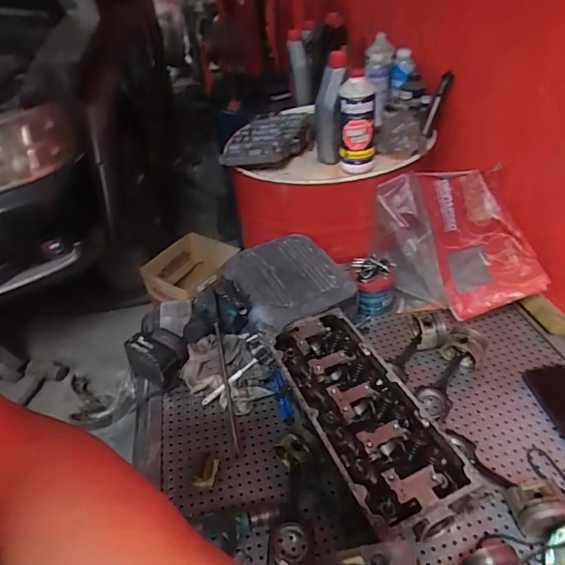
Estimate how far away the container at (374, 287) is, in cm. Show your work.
Edges: (370, 255), (370, 319)
Actual size: about 14.4 cm
Size in the image = 319 - 255 = 64 px
Focal length: about 440 px
Depth = focal length * actual size / size in the image = 440 * 14.4 / 64 = 99.0 cm
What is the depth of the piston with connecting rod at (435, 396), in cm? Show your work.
Edges: (475, 330), (426, 411)
Actual size: about 17.6 cm
Size in the image = sqrt((475 - 426)^2 + (411 - 330)^2) = 95 px
Depth = focal length * actual size / size in the image = 440 * 17.6 / 95 = 81.5 cm
